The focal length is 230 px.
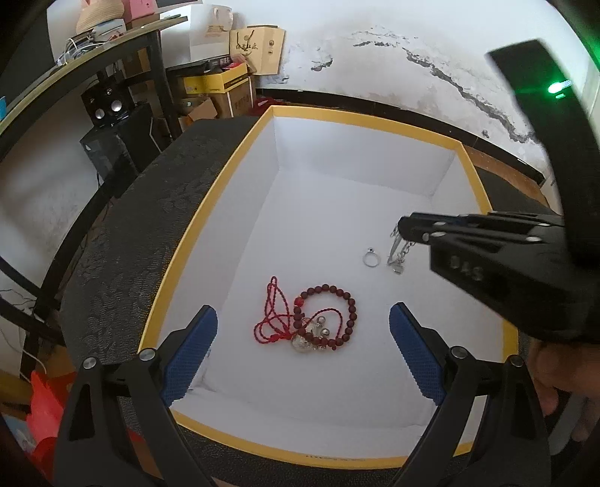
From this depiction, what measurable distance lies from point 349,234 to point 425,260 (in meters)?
0.10

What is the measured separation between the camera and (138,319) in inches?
8.03

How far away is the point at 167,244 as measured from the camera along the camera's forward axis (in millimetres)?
260

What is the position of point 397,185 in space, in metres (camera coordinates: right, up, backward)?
(0.137, 0.081, -0.296)

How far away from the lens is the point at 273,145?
277 mm

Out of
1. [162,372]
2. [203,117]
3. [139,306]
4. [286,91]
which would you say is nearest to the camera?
[162,372]

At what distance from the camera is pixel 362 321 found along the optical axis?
8.30 inches

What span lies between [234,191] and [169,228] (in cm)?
14.0

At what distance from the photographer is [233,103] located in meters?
1.06

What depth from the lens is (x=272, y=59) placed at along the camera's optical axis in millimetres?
1063

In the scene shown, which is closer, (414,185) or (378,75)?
(414,185)

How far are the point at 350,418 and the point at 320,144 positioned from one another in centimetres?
30.7

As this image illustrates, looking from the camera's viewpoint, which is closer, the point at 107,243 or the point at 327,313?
the point at 327,313

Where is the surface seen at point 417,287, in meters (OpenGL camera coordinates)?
(0.130, -0.050, -0.228)

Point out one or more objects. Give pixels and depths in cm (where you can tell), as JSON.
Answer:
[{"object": "box", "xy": [210, 209], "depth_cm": 16.5}, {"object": "dark red bead bracelet", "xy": [337, 310]}, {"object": "silver chain", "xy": [401, 255]}, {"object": "thin silver ring", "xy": [371, 258]}, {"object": "red braided cord", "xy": [271, 314]}, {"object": "pale translucent charm", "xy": [302, 342], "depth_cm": 19.9}]

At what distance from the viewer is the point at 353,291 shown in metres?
0.23

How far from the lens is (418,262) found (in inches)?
9.63

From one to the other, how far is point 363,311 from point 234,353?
13.2 cm
